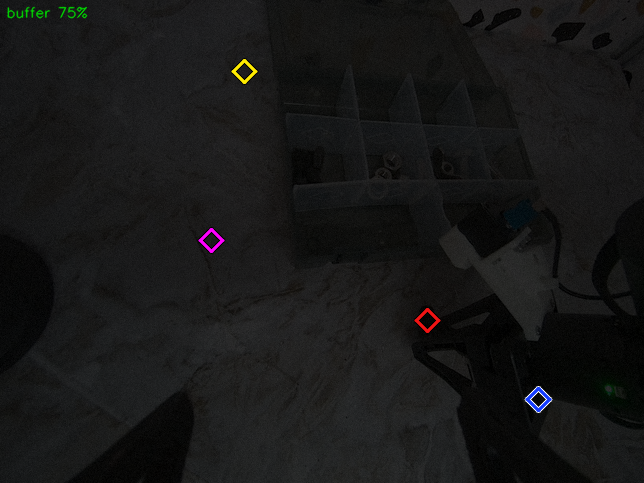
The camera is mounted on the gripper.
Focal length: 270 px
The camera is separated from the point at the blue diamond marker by 181 mm.
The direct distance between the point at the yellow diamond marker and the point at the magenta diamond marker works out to 200 mm.
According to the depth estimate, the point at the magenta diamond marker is 266 mm from the camera.
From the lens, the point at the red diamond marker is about 279 mm away.
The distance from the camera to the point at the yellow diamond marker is 330 mm.
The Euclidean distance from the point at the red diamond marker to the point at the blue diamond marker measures 109 mm.
